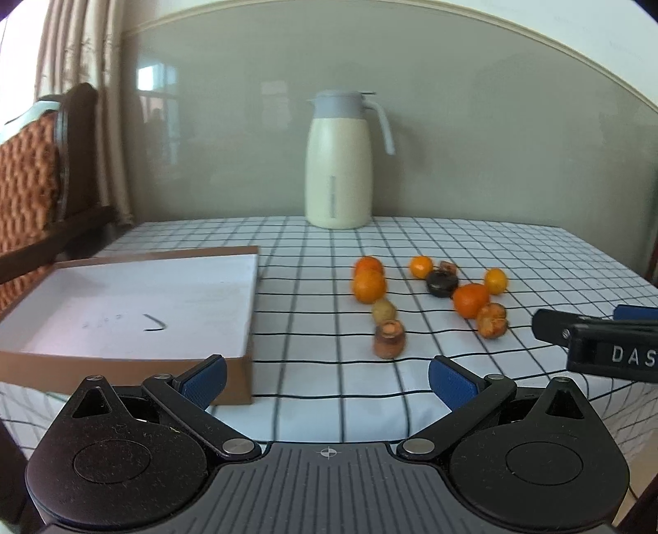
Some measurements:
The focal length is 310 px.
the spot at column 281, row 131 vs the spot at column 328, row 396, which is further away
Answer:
My answer is the spot at column 281, row 131.
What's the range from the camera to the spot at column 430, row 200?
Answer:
Roughly 689 mm from the viewpoint.
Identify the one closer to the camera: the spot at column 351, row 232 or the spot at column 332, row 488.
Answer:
That would be the spot at column 332, row 488.
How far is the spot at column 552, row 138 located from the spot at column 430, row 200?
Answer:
It's about 424 mm.
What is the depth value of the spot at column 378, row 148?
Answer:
About 639 mm.
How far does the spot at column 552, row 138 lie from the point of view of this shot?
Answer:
Somewhere near 601 mm.
